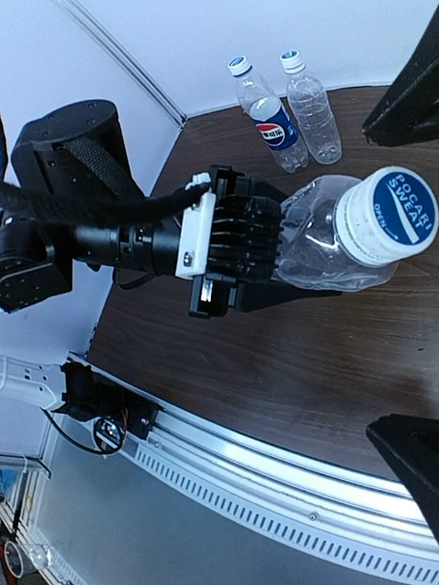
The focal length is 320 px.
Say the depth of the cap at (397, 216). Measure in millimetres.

87 mm.

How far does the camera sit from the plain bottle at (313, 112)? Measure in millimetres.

425 mm.

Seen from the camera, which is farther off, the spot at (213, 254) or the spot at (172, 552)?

The spot at (172, 552).

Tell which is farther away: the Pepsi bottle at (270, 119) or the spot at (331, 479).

The Pepsi bottle at (270, 119).

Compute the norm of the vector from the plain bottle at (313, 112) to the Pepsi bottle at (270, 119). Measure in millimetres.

68 mm.

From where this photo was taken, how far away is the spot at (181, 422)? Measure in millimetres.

488 mm.

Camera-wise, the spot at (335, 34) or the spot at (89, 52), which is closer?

The spot at (335, 34).

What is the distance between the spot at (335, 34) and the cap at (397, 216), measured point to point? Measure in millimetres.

658 mm.

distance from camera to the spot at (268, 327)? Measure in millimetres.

476 mm.

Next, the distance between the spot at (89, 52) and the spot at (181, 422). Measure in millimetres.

841 mm.

